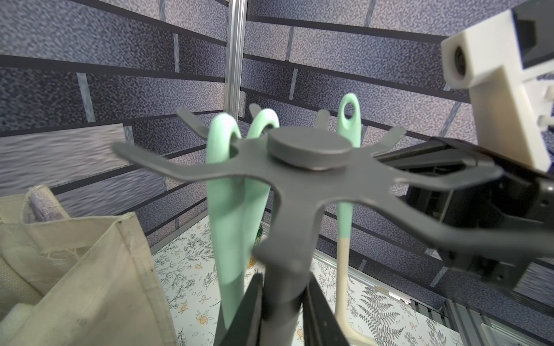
closer one? the surface at (248, 72) / the surface at (119, 57)
Answer: the surface at (119, 57)
Can you tell if the surface at (224, 275) is closer to the camera than the surface at (163, 58)?
Answer: yes
In terms of depth, which comes first from the camera: the surface at (161, 274) or the surface at (393, 277)?
Answer: the surface at (161, 274)
What's the camera depth reading for the surface at (373, 289) in meters? Roughly is fine.
Answer: 0.50 meters
Estimate the distance that separates the surface at (163, 58) and the surface at (161, 274). Answer in meters. Roughly is fine.
Answer: 0.44 meters
